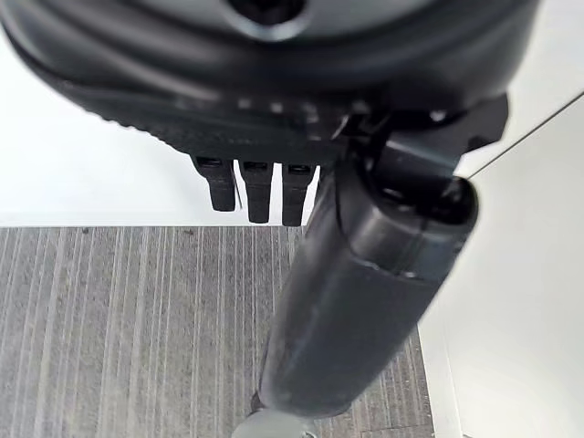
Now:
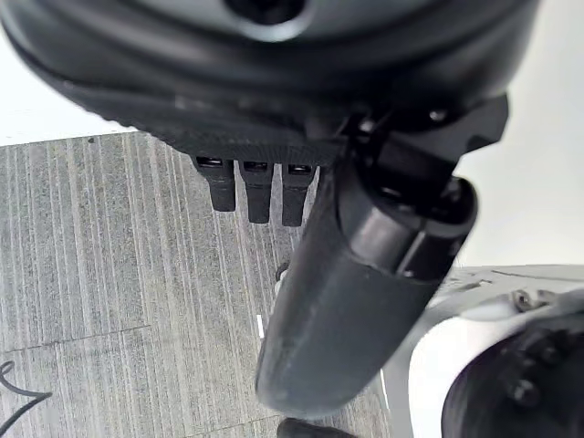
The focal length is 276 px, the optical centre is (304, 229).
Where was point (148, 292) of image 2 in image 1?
[107, 405]
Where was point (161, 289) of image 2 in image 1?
[122, 403]
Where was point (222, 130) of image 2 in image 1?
on the gripper
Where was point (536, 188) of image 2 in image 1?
[549, 384]
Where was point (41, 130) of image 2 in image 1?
[38, 215]
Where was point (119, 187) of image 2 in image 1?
[103, 281]
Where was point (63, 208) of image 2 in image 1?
[41, 298]
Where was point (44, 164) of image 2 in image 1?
[33, 251]
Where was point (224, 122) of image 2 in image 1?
on the gripper
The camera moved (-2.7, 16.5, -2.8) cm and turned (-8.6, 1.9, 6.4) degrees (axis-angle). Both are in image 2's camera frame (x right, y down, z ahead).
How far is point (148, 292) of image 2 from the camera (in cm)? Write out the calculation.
Match in image 1: (107, 405)
Lens distortion: small
With the camera's turn undone = (107, 405) rotated by (8.6, -1.9, -6.4) degrees = (128, 374)
Shift in y = 374 − 292 = 82 px
Pixels from centre = 374 − 229 = 145 px
Depth = (focal length × move down − pixels from centre × move ahead) ÷ shift = (276 × 16.5 − 145 × (-2.8)) ÷ 82 = (4554 − (-406)) ÷ 82 = 4960 ÷ 82 = 60.5 cm
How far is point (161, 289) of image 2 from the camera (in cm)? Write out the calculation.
Match in image 1: (122, 403)
Lens distortion: small
With the camera's turn undone = (122, 403) rotated by (8.6, -1.9, -6.4) degrees = (142, 370)
Shift in y = 370 − 289 = 81 px
Pixels from centre = 370 − 229 = 141 px
Depth = (focal length × move down − pixels from centre × move ahead) ÷ shift = (276 × 16.5 − 141 × (-2.8)) ÷ 81 = (4554 − (-394.8)) ÷ 81 = 4948.8 ÷ 81 = 61.1 cm
